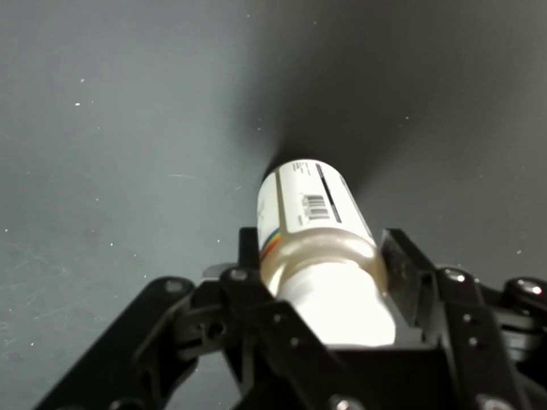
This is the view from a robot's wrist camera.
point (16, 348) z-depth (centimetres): 28.5
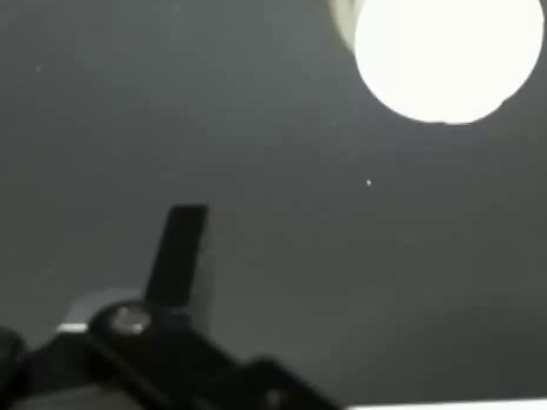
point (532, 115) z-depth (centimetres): 31.8
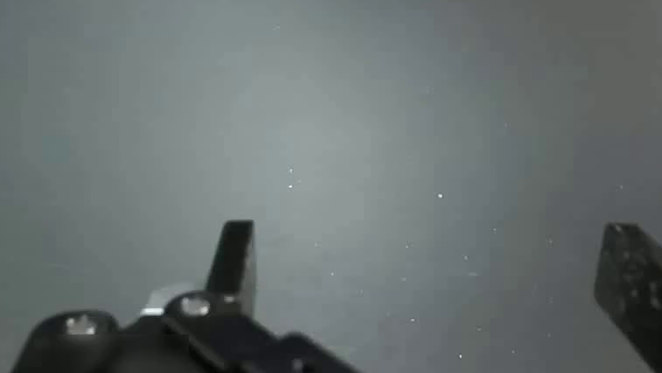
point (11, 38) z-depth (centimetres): 47.5
